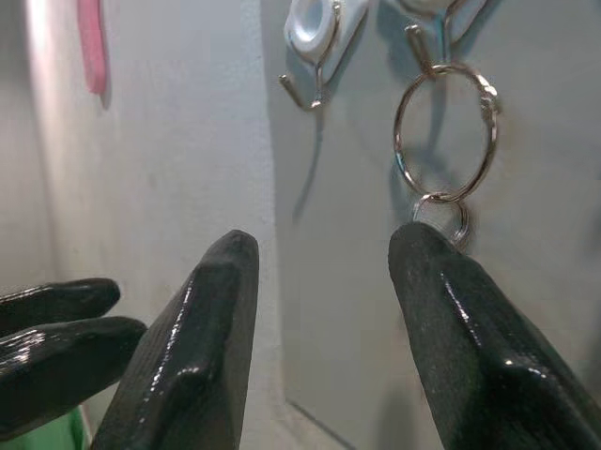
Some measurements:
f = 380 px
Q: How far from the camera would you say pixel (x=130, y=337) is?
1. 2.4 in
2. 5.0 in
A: 2. 5.0 in
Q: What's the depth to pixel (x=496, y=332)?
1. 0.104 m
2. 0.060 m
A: 2. 0.060 m
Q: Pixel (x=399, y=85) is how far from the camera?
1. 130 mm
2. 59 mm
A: 1. 130 mm
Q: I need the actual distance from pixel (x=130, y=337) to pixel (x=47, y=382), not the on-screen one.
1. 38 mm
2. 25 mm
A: 2. 25 mm
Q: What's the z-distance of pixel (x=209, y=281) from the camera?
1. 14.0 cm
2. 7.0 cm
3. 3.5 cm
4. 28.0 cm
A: 2. 7.0 cm
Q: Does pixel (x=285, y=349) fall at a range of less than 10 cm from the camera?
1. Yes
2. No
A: 2. No
